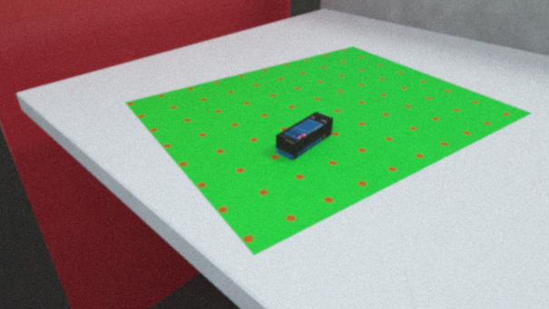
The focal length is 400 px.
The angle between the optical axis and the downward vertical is 57°.
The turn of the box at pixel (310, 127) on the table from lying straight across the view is 49°.
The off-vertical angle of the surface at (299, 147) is 0°.
